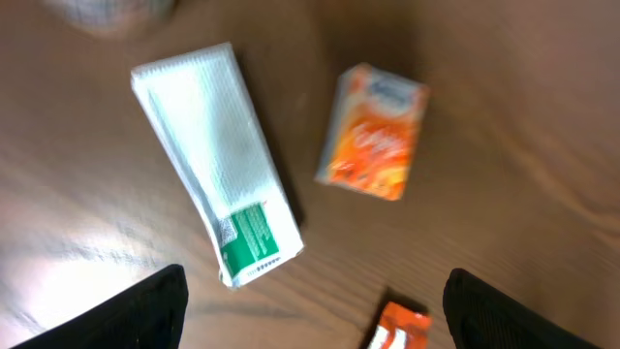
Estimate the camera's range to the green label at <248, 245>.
176 millimetres

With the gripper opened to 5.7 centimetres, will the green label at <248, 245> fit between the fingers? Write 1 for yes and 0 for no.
1

